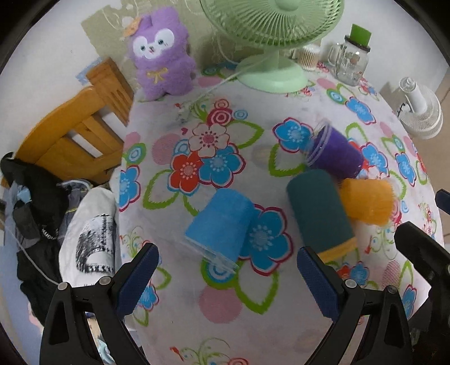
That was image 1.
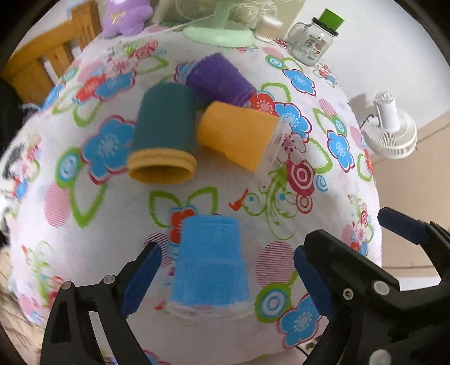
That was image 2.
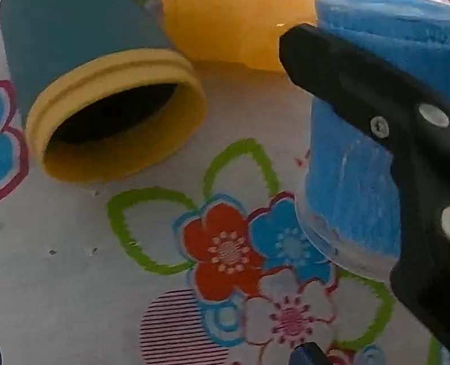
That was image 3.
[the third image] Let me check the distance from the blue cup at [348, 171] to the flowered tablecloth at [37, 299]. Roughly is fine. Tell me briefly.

Around 12 cm.

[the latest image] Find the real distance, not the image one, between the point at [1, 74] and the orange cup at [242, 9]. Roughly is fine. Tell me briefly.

Looks like 13 cm.

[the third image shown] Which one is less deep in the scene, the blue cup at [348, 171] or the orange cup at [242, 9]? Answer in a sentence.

The closer one is the blue cup.

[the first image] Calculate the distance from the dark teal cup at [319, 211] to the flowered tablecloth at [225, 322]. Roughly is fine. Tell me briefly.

Close to 19 cm.

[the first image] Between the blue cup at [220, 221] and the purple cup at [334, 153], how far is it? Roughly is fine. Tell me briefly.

~17 cm

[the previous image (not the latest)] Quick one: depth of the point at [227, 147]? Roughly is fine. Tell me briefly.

17 cm or so.

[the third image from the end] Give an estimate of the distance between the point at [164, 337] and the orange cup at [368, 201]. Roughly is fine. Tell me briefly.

About 35 cm, straight-line.

